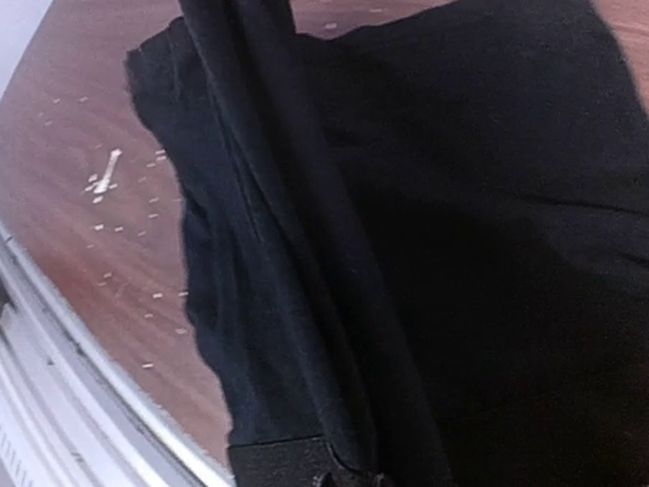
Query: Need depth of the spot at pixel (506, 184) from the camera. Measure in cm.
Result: Estimated at 16.8 centimeters.
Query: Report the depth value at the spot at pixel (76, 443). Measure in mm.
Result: Around 266 millimeters.
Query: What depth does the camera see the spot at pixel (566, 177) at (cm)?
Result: Looks like 15.6 centimeters.
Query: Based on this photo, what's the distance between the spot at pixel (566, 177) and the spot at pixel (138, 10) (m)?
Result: About 0.351 meters, straight-line.
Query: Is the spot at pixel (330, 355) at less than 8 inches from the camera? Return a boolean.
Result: True
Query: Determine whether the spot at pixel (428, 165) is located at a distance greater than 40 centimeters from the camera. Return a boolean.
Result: False
